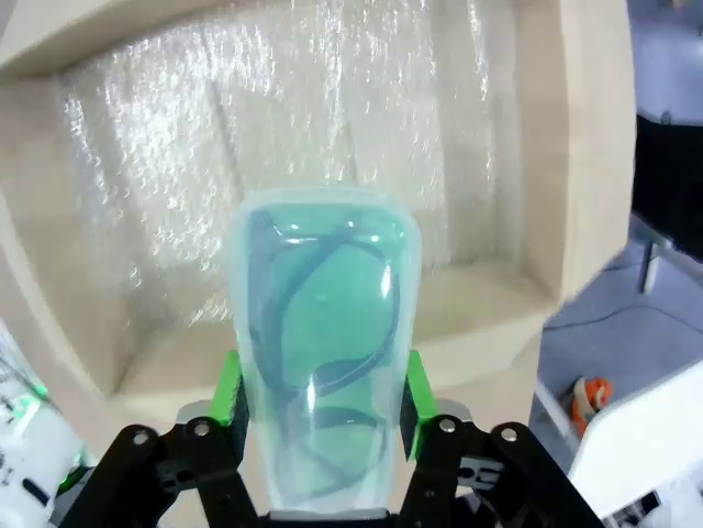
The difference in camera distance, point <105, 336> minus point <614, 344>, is -54.0 inches.
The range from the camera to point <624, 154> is 10.6 inches.
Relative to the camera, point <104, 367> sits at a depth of 10.4 inches.
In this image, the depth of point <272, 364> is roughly 4.9 inches.
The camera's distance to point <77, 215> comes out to 10.1 inches.
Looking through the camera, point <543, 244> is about 11.0 inches away.
